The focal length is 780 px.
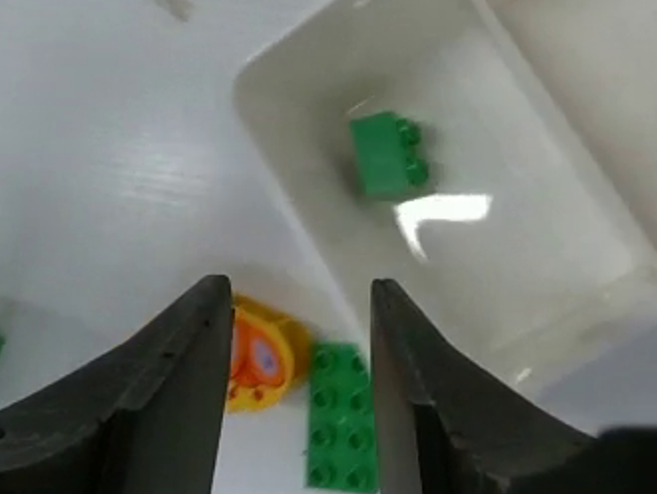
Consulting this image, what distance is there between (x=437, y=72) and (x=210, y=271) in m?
0.14

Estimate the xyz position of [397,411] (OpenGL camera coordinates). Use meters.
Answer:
(0.009, -0.020, -0.099)

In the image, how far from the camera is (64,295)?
385mm

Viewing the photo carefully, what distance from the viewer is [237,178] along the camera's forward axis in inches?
14.14

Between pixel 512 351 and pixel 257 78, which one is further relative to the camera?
pixel 512 351

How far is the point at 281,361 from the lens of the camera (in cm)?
32.4

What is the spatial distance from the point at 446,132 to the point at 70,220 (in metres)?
0.19

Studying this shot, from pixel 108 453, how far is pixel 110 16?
340mm

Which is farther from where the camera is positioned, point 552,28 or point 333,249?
point 552,28

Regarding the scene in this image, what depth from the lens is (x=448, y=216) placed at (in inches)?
12.94

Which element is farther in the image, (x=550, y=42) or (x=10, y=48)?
(x=10, y=48)

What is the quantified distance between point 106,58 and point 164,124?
0.154 ft

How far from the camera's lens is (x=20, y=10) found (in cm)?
39.4

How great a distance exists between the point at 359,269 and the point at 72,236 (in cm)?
17.3

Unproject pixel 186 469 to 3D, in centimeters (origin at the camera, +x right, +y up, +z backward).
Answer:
(-2.1, -3.2, -11.6)

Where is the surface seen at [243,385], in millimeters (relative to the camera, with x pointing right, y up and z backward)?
(-35, -57, -328)

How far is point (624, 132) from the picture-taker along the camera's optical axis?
0.31 m

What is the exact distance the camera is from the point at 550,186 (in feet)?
1.04

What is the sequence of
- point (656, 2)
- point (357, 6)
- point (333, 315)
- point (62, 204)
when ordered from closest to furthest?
point (357, 6)
point (656, 2)
point (333, 315)
point (62, 204)

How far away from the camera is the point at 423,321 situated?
11.7 centimetres

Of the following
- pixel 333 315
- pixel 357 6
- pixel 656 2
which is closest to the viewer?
pixel 357 6

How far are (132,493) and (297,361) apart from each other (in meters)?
0.25

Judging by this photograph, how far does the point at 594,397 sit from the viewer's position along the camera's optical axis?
1.036ft
